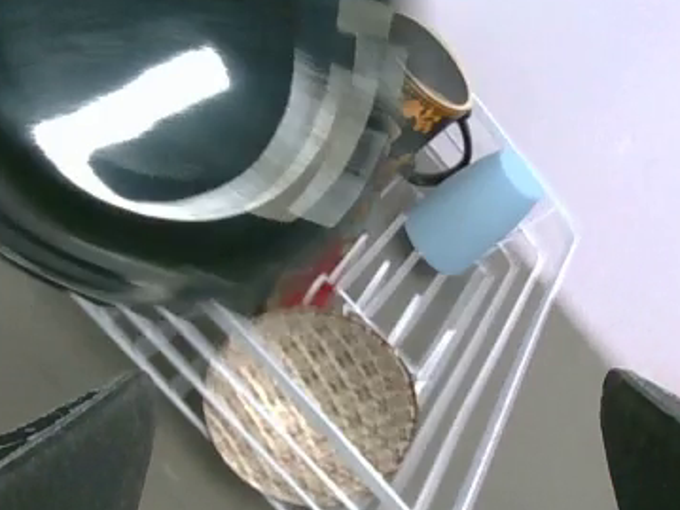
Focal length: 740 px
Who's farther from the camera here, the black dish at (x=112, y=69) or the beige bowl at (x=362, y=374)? The beige bowl
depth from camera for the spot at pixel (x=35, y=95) Approx. 18.3 centimetres
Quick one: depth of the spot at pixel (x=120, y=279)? Approx. 18.2 centimetres
